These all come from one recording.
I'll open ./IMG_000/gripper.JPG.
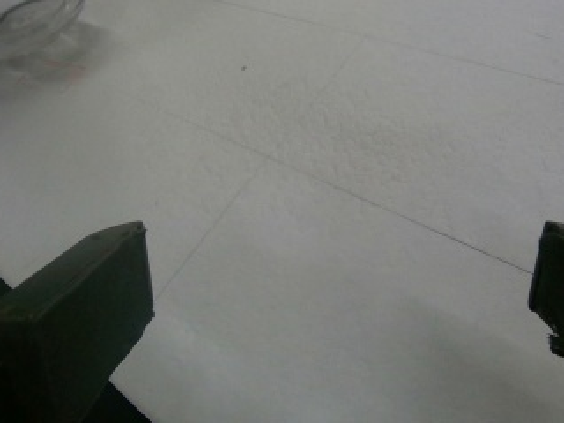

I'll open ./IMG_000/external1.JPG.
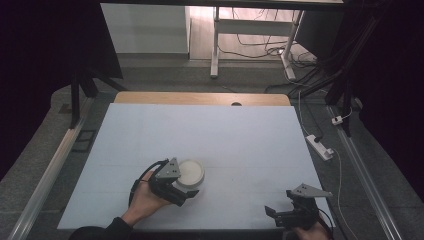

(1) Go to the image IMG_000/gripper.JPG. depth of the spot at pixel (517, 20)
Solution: 0.192 m
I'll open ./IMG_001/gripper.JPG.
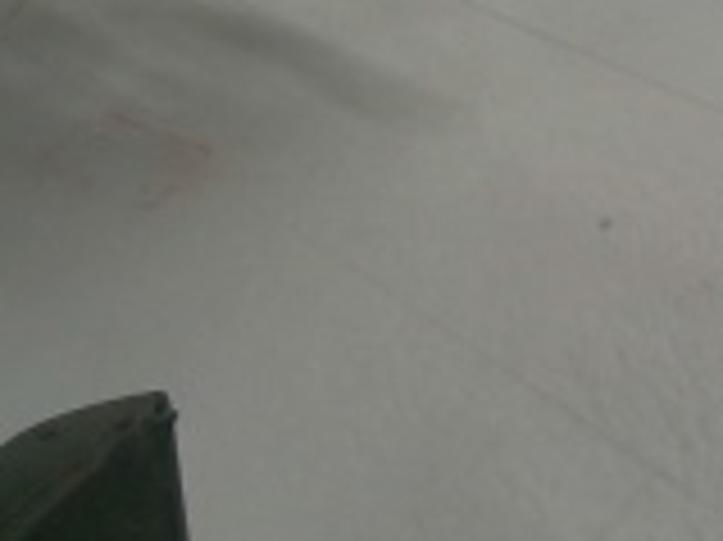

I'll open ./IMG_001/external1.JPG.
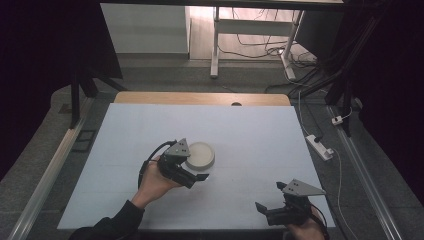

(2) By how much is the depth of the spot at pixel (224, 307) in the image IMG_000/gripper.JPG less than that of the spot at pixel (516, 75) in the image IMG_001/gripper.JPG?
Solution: 0.123 m
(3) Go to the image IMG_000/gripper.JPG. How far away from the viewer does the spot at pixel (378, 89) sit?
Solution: 0.188 m
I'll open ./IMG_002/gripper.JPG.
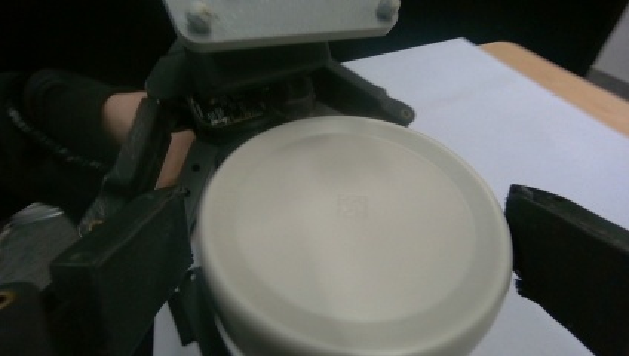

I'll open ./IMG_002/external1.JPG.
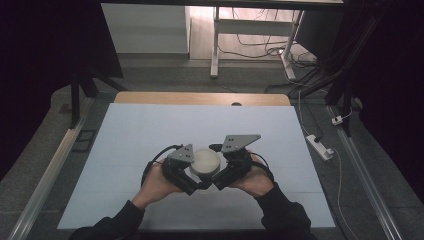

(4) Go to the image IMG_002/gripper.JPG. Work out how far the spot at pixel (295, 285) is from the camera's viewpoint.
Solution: 0.067 m
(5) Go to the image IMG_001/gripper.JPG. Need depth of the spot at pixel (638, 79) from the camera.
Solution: 0.259 m
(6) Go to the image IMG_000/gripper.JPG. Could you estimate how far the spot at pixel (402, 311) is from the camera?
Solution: 0.134 m
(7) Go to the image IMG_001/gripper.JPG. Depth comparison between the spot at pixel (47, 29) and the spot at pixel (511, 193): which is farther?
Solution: the spot at pixel (47, 29)
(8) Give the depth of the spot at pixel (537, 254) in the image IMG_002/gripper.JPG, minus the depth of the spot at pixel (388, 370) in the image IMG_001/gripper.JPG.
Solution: -0.138 m
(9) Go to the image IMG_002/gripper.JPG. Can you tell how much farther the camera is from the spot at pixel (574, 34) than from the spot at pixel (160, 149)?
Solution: 1.029 m
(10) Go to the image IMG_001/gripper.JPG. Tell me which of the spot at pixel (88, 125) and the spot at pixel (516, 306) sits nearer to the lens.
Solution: the spot at pixel (516, 306)
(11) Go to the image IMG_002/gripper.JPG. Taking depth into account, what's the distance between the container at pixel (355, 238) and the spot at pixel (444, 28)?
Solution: 0.921 m
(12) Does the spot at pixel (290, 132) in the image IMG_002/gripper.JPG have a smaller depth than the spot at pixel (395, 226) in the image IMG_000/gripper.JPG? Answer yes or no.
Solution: yes
